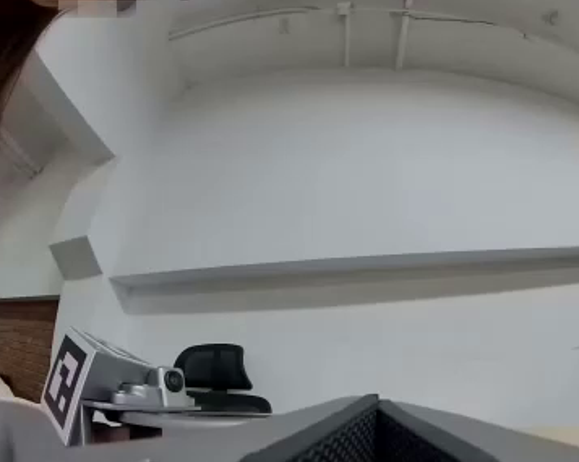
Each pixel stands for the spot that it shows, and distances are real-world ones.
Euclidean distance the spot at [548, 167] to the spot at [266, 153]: 1622 mm.
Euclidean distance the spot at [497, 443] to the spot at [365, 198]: 1048 mm.
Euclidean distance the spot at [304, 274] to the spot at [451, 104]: 1405 mm.
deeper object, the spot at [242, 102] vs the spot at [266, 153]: The spot at [242, 102].
